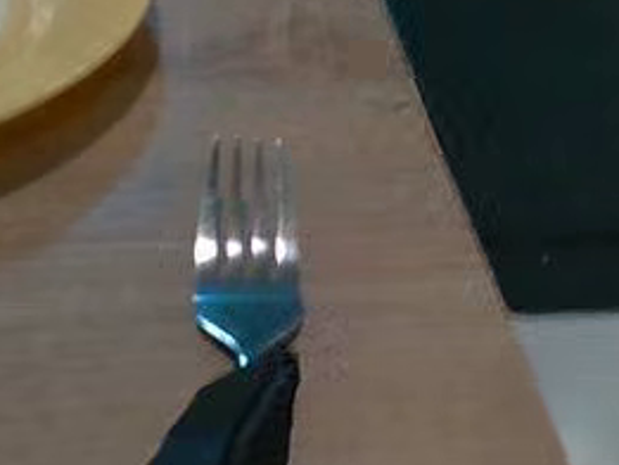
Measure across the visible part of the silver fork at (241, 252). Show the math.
True span ≈ 2.0 cm
Endpoints: (195, 252), (297, 252)
Span in the image = 297 − 195 = 102 px
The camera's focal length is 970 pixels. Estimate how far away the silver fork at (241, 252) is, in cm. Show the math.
Distance from the camera = focal length × true span / span in the image = 970 × 2.0 / 102 = 19.0 cm
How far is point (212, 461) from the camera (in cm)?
7.9
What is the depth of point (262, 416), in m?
0.086
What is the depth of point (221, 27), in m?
0.268
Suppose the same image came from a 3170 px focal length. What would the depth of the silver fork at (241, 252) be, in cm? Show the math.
Distance from the camera = focal length × true span / span in the image = 3170 × 2.0 / 102 = 62.2 cm
